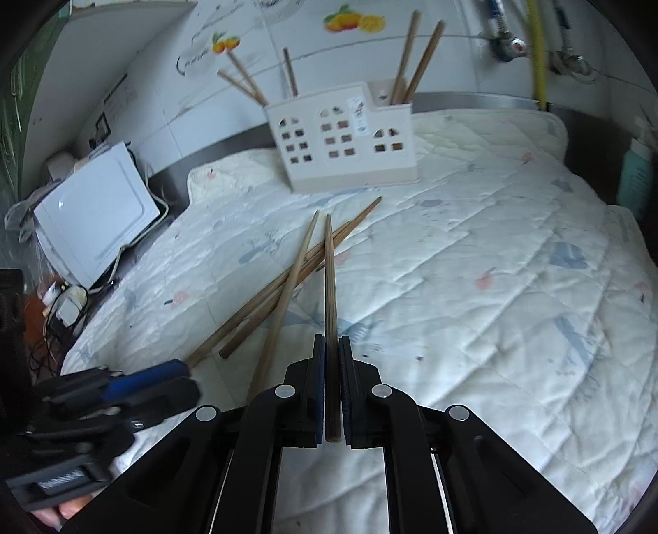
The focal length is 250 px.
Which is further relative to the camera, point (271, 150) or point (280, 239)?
point (271, 150)

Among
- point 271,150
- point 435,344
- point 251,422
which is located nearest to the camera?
point 251,422

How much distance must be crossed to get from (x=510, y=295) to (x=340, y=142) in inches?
10.29

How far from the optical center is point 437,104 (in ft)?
0.995

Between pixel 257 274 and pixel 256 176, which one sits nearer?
pixel 257 274

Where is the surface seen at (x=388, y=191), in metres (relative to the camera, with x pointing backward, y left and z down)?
(-0.299, -0.076, -0.111)

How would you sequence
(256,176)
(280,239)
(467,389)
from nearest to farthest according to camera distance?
1. (467,389)
2. (280,239)
3. (256,176)

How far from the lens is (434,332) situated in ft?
0.471

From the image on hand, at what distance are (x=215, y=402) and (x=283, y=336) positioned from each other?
0.226 ft

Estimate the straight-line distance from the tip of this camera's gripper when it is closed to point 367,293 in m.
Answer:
0.066

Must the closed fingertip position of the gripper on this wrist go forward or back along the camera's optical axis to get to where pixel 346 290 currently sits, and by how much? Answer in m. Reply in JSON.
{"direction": "forward", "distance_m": 0.061}

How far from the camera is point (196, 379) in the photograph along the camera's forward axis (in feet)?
0.532

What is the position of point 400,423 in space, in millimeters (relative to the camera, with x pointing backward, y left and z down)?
(-64, -21, 42)

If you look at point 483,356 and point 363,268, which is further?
point 363,268

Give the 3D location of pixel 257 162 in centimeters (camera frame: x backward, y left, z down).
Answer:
(-44.3, 13.8, -23.0)

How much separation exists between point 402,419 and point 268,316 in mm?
144

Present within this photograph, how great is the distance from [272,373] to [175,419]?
86mm

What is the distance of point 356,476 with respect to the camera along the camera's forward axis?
96 mm

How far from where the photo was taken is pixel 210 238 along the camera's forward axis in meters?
0.333

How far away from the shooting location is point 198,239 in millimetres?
348

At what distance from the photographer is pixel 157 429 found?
13.3 cm

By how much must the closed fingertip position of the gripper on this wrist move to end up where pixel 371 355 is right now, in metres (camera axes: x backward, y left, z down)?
(-0.016, -0.025, 0.009)

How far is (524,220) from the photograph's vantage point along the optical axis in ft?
0.635

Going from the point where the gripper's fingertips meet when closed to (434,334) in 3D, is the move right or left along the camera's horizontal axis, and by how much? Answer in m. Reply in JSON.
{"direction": "right", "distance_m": 0.063}

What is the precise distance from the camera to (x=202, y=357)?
0.578ft

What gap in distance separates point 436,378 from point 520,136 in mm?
412

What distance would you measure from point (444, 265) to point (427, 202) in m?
0.108
